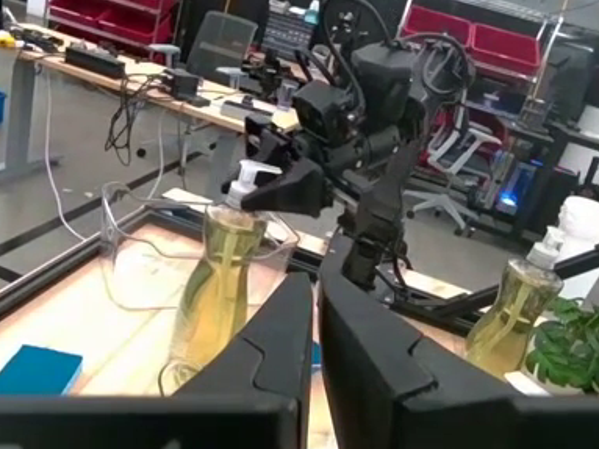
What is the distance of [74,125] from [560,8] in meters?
4.060

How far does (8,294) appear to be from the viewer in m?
0.560

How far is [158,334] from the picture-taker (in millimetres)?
599

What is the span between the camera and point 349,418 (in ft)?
0.272

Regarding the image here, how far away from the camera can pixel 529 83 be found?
13.339ft

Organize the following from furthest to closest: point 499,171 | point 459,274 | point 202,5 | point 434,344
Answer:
point 202,5 > point 499,171 > point 459,274 > point 434,344

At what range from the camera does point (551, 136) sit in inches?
146.23

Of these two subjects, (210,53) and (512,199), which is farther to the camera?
(512,199)

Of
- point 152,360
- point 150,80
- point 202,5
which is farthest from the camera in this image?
point 202,5

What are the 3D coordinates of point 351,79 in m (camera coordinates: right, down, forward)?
(0.051, -0.144, 0.502)

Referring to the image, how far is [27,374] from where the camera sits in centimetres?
46.7

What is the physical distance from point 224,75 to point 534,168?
2455 mm

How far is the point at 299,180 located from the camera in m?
0.477

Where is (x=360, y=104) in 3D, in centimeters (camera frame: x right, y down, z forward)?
(5.9, -11.8, 49.8)

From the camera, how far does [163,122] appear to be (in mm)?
3674

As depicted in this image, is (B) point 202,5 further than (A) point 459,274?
Yes

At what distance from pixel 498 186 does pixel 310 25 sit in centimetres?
207.5

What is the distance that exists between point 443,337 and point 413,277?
0.579 ft

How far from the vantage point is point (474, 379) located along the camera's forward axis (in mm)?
64

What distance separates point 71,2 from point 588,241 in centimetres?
484.8

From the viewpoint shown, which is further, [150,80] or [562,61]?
[562,61]

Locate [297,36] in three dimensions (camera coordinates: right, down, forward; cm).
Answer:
(-1.8, -164.2, 438.6)

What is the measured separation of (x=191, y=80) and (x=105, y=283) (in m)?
1.644
